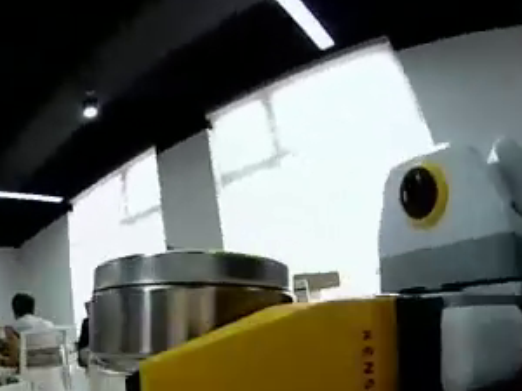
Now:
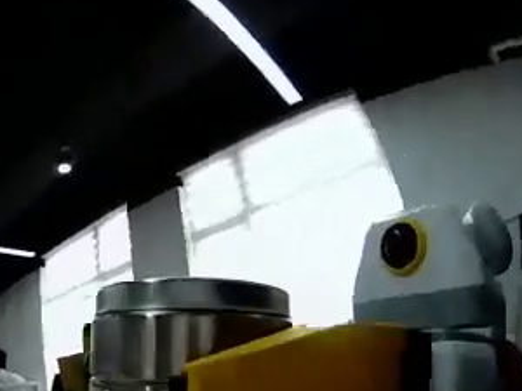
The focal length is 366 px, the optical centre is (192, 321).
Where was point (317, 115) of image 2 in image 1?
[350, 61]
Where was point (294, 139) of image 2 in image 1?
[327, 84]
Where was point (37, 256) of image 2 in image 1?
[65, 201]
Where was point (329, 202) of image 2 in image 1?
[362, 149]
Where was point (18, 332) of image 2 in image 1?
[46, 277]
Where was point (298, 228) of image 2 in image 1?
[330, 173]
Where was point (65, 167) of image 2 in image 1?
[91, 111]
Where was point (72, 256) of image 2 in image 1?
[100, 200]
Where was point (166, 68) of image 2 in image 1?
[192, 12]
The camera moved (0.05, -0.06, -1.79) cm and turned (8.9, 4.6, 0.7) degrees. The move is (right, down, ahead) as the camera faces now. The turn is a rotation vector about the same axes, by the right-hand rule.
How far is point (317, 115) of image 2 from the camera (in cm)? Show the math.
Match in image 1: (350, 61)
Lens distortion: too large to triangulate
Depth by eye ≈ 238.2 cm
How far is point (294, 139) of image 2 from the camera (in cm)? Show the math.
Match in image 1: (327, 84)
Lens distortion: too large to triangulate
Depth by eye ≈ 250.0 cm
